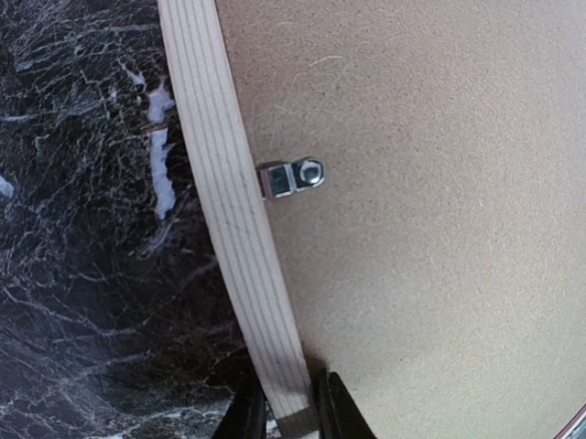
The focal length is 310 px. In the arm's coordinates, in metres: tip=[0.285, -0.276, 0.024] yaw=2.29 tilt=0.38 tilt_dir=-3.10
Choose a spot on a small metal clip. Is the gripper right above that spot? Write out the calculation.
Small metal clip: at (281, 178)
Going straight down, the gripper lands at: (292, 387)
Gap right in the image ≈ -0.001 m
Gap up in the image ≈ 0.066 m
Image right, in the arm's axes = (cos(yaw), sin(yaw)) = (cos(2.29), sin(2.29)) = (-0.659, 0.752)
Image up, in the arm's axes = (-sin(yaw), cos(yaw)) = (-0.752, -0.659)
Move = gap right · image right + gap up · image up = -0.001 · (-0.659, 0.752) + 0.066 · (-0.752, -0.659) = (-0.049, -0.044) m
Target = tip + move = (0.285, -0.276) + (-0.049, -0.044) = (0.236, -0.320) m
Distance to move = √((-0.049)² + (-0.044)²) = 0.066 m
Lined up (within 0.02 m)? 0.066 ≥ 0.02, so no
